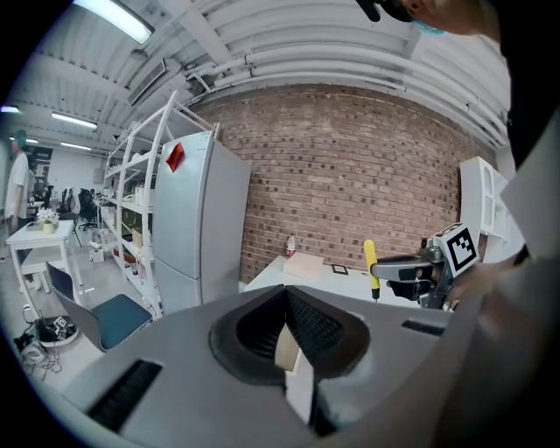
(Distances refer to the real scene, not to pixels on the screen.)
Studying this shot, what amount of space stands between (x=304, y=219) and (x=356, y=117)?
1.089 m

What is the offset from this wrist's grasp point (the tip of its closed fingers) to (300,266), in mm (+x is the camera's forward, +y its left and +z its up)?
(733, -115, -246)

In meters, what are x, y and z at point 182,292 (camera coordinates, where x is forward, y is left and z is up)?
(0.705, 0.671, -0.483)

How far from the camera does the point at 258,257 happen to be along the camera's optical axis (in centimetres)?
122.4

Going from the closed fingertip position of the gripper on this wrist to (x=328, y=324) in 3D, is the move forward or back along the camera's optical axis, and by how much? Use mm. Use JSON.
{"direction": "back", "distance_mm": 55}

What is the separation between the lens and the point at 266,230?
1194 mm

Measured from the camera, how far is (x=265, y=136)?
116.5 cm

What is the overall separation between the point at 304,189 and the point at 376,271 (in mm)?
969

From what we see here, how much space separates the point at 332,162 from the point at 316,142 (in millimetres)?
236

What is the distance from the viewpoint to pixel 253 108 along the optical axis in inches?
46.79

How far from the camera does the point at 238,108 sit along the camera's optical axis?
1.236 m

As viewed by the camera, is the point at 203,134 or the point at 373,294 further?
the point at 203,134

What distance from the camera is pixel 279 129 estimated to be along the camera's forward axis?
1128mm

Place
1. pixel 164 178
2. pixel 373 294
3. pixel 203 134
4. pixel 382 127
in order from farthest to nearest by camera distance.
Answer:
pixel 382 127, pixel 164 178, pixel 203 134, pixel 373 294

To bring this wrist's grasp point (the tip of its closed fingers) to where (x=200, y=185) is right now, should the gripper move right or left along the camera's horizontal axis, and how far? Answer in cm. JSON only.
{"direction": "left", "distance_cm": 43.9}

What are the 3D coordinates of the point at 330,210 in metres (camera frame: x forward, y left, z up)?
(1.054, -0.399, 0.090)

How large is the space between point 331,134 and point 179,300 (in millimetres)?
1810

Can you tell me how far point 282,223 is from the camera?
1156 millimetres

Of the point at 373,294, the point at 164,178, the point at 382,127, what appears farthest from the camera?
the point at 382,127

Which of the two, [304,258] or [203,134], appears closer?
[203,134]

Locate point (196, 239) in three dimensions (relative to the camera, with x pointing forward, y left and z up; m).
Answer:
(0.656, 0.473, -0.100)

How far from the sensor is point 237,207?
1031mm

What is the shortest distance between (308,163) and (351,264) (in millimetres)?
947

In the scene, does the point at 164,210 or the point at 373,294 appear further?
the point at 164,210

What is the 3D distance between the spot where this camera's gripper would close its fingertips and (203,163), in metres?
0.750

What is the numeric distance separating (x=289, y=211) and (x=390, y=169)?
974mm

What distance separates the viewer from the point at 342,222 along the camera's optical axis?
103.2 centimetres
